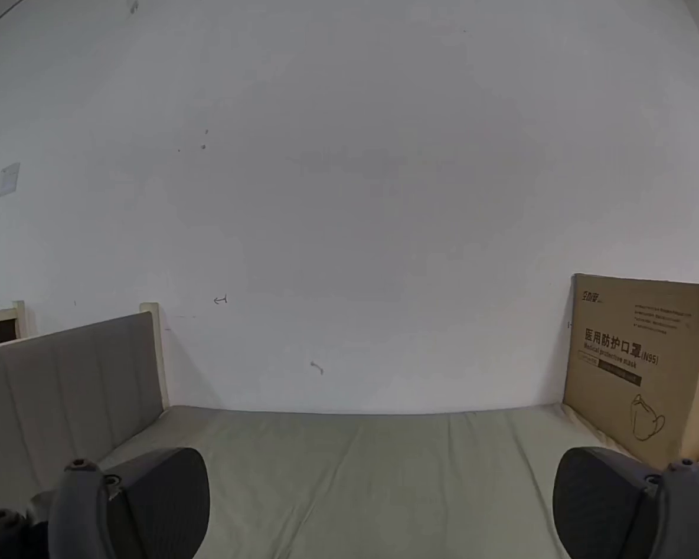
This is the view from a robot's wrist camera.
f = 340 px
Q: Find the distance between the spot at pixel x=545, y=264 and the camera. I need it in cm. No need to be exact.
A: about 106 centimetres
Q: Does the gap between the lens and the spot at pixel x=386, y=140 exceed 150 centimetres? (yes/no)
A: no
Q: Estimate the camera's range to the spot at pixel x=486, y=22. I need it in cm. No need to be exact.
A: about 103 centimetres
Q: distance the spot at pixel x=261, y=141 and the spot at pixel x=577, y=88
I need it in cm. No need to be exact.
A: about 126 centimetres
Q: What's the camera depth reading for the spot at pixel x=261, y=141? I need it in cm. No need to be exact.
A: about 110 centimetres
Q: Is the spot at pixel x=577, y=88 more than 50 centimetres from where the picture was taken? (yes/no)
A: yes
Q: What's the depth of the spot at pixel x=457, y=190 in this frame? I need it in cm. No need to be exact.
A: about 107 centimetres
